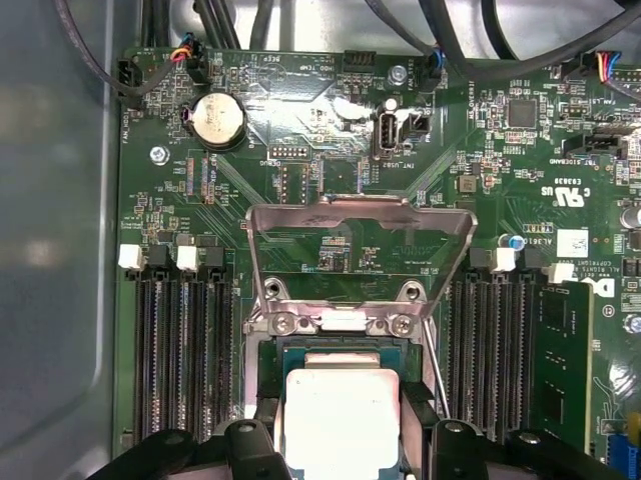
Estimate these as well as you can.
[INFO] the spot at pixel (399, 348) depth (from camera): 15.6 cm
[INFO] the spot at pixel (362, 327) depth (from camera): 15.7 cm
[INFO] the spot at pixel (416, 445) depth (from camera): 11.7 cm
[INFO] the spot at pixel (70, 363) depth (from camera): 13.4 cm
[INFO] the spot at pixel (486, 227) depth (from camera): 16.2 cm
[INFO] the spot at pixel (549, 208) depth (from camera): 16.3 cm
